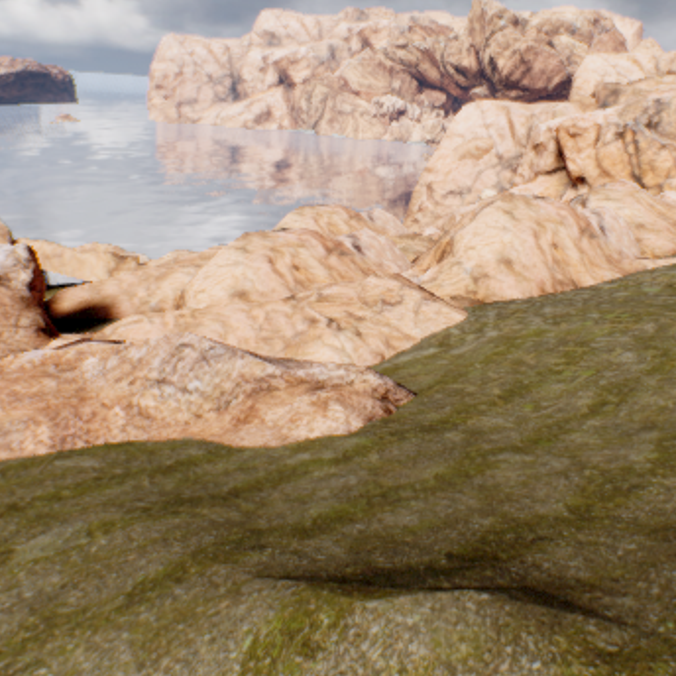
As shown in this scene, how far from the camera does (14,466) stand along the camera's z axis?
17.6 metres

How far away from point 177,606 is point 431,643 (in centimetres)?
375

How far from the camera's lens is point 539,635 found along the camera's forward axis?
19.6 feet

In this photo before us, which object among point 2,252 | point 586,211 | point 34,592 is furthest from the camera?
point 586,211

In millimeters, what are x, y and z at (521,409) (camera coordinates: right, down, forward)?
(5349, 1959, 18037)

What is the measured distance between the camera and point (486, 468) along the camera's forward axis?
1356 cm

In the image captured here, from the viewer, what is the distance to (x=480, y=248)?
35.5m

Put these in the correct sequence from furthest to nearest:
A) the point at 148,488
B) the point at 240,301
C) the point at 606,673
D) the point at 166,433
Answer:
the point at 240,301, the point at 166,433, the point at 148,488, the point at 606,673

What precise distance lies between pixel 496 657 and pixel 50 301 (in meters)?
48.0

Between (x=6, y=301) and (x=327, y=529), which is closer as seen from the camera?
(x=327, y=529)

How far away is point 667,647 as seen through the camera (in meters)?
5.99

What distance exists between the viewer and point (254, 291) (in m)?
33.9

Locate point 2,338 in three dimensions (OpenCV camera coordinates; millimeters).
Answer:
(-16433, -334, 34117)

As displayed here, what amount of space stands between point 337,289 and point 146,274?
2398cm

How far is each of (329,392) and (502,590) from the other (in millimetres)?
12691

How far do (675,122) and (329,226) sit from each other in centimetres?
4185

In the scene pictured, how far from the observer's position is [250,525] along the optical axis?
38.2 feet

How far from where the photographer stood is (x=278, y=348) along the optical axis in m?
26.8

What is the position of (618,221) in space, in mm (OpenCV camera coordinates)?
(20678, -8637, 43347)

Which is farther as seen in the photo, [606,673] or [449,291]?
[449,291]

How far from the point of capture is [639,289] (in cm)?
3211

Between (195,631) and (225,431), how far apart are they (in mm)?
11283

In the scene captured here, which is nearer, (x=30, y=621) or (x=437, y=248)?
(x=30, y=621)
